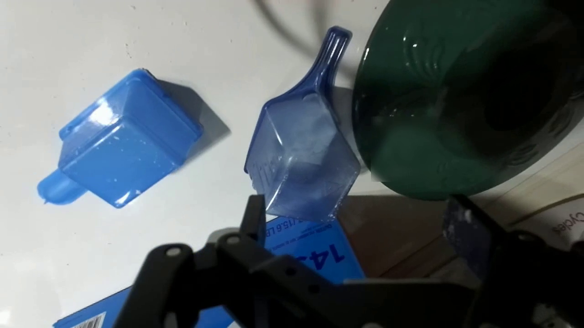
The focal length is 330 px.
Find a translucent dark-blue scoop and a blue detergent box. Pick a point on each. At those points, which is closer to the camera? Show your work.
Translucent dark-blue scoop: at (303, 154), depth ≈ 19.9 cm
Blue detergent box: at (314, 248), depth ≈ 26.5 cm
Compare the depths: 19.9 < 26.5
Closer to the camera: translucent dark-blue scoop
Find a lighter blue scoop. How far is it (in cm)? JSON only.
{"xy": [122, 141], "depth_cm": 19.3}
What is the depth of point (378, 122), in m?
0.271
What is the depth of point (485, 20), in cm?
23.4
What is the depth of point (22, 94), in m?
0.210
